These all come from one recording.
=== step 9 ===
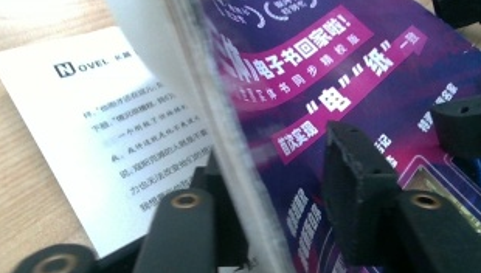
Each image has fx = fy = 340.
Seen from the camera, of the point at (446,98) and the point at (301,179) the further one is the point at (446,98).
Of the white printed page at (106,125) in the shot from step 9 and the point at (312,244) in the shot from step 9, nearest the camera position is the point at (312,244) in the shot from step 9.
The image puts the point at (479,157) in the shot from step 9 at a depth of 11.4 centimeters.
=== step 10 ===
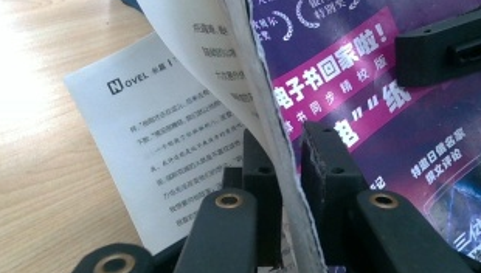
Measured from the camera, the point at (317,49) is 14.0 centimeters away.
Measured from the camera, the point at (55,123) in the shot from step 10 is 24.7 centimeters away.
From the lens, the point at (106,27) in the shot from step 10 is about 36.3 centimeters away.
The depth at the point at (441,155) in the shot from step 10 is 14.5 centimeters.
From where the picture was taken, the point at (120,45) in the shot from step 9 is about 15.4 centimeters away.
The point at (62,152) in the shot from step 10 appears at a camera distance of 22.8 centimeters.
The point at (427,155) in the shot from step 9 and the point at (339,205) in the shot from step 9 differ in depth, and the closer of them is the point at (339,205) in the shot from step 9.
